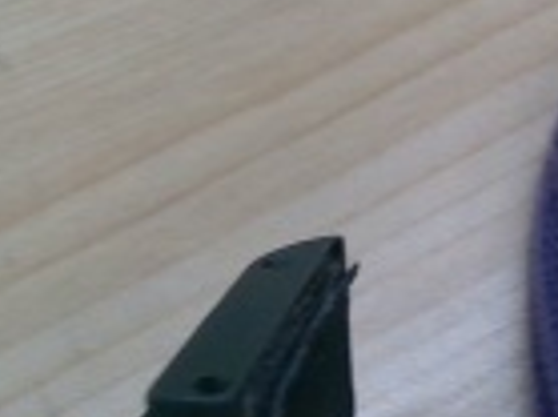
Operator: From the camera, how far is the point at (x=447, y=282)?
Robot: 15.6 centimetres
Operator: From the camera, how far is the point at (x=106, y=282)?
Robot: 17.0 centimetres
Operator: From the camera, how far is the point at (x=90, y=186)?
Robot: 17.8 centimetres
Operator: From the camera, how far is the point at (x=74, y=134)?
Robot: 18.3 centimetres
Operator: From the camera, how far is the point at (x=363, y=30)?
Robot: 18.1 centimetres
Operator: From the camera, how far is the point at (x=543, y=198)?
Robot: 15.1 centimetres
